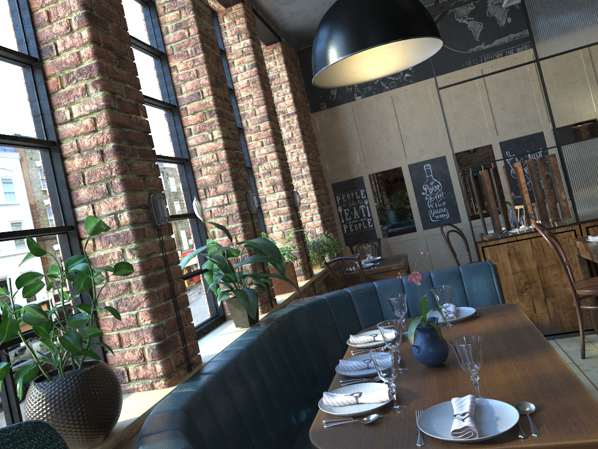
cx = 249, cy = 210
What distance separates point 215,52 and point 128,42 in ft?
3.93

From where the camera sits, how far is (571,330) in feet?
12.7

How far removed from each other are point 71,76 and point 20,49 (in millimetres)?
227

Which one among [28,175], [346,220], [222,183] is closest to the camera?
[28,175]

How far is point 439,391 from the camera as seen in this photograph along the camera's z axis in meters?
1.73

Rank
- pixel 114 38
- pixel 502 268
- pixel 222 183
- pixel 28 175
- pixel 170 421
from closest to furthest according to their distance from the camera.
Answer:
pixel 170 421 → pixel 28 175 → pixel 114 38 → pixel 222 183 → pixel 502 268

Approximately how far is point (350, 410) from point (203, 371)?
24.3 inches

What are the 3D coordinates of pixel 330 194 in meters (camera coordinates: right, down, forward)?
(0.97, -0.20, 6.16)

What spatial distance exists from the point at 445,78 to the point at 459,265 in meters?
2.06

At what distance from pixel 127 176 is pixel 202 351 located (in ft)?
3.10

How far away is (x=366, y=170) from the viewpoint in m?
6.02

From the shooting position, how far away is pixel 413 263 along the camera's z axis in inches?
232

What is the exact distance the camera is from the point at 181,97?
3.20 meters

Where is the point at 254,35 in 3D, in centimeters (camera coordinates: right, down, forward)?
(3, -151, 444)

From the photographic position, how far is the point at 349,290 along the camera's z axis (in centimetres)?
326

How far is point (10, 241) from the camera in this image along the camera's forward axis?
1.76 meters

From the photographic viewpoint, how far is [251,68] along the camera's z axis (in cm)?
432

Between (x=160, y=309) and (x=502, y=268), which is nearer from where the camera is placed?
(x=160, y=309)

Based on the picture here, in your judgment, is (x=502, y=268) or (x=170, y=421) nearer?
(x=170, y=421)

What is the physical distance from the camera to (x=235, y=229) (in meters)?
3.12

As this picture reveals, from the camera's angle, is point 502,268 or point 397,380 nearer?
point 397,380

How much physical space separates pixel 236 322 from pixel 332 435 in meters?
1.26

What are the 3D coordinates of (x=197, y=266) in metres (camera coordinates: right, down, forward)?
(-0.31, 0.33, 3.06)
